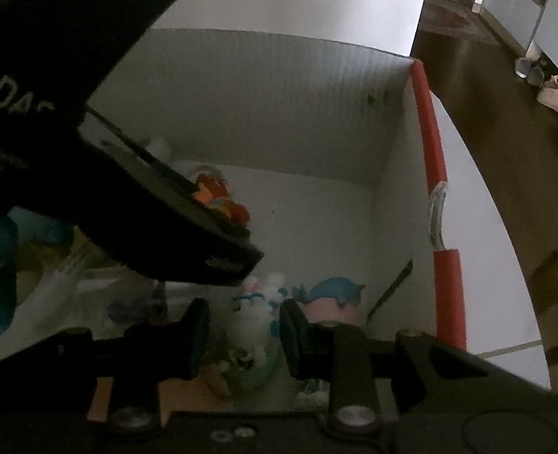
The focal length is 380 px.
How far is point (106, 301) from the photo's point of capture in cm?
19.5

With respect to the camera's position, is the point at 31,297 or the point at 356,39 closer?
the point at 31,297

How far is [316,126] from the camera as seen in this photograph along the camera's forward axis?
0.727 feet

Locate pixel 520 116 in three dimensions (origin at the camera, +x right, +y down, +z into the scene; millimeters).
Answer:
(1173, -512, 1498)

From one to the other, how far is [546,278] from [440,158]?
0.841ft

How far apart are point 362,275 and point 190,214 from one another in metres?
0.135

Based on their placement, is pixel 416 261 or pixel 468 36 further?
pixel 468 36

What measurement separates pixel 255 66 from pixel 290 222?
3.84 inches

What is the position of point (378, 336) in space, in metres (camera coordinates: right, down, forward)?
(0.049, 0.053, 0.174)

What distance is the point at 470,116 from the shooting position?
1.458 metres

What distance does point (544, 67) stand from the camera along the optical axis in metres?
1.645

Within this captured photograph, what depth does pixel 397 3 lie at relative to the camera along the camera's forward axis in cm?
87.1

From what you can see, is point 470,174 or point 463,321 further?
point 470,174

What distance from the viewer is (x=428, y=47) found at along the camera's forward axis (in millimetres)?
1744

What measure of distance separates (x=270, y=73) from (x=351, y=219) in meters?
0.104

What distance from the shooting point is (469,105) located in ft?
4.916

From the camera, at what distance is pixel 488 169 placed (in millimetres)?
1295

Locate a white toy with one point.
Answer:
[253,320]
